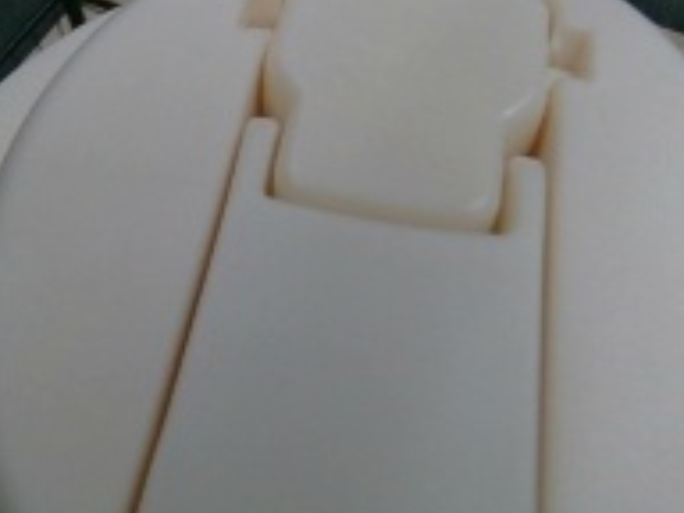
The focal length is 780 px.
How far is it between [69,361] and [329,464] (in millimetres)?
22

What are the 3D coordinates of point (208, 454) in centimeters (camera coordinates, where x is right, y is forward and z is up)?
(-1.0, 5.6, -1.5)

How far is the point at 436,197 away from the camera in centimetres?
6.8

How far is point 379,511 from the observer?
0.05m

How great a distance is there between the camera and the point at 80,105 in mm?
72

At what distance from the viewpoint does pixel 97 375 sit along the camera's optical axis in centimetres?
5.9

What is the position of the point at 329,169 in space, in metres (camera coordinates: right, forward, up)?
(-0.001, 0.068, 0.008)

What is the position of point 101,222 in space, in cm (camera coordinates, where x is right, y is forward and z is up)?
(-2.1, 6.5, 0.3)

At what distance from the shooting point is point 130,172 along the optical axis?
2.69 inches

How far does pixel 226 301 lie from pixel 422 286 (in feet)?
0.05

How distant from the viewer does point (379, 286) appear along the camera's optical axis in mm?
63

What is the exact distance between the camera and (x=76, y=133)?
0.07m

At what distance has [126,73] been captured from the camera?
0.07 m

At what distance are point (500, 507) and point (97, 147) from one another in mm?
46

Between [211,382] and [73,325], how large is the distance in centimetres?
1.3

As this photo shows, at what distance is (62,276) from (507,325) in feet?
0.12

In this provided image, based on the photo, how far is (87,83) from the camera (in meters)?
0.07

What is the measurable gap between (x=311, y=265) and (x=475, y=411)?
0.02m
